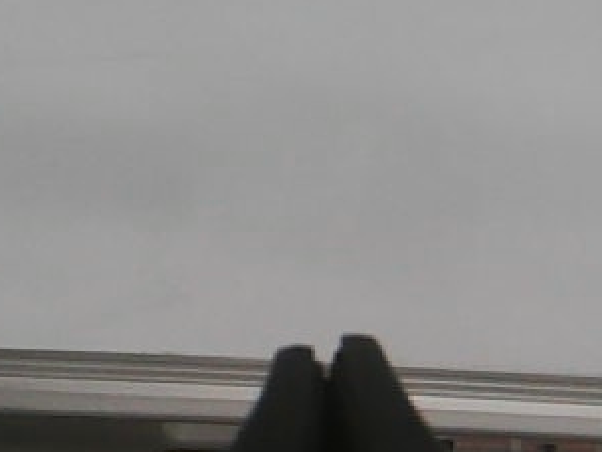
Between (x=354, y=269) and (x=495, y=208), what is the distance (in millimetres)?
43

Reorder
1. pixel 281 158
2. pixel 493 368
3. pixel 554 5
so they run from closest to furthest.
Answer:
pixel 554 5 → pixel 281 158 → pixel 493 368

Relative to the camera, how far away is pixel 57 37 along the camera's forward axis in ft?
0.856

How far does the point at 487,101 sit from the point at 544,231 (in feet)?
0.134

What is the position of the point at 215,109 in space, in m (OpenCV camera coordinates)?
(-0.023, -0.031, 0.265)

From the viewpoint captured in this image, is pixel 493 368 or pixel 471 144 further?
pixel 493 368

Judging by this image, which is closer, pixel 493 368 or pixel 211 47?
pixel 211 47

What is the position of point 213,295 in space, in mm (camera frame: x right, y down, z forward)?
(-25, 20, 287)

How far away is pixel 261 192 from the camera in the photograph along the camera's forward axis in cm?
27.4

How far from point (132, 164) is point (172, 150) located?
0.012m

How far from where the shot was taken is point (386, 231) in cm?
27.5

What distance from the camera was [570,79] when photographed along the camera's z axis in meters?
0.254

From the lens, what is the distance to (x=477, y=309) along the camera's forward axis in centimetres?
28.3

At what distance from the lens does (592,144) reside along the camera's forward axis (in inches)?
10.27

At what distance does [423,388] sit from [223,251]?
0.233 ft

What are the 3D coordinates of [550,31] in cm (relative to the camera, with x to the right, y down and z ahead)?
(6.4, -5.0, 25.0)

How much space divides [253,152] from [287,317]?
0.051 metres

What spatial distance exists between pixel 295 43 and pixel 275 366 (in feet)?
0.526

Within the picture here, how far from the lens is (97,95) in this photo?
26.6 centimetres

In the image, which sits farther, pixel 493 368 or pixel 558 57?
pixel 493 368

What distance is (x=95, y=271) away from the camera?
0.941ft

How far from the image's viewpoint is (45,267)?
28.7cm

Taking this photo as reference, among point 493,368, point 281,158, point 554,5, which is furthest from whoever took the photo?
point 493,368
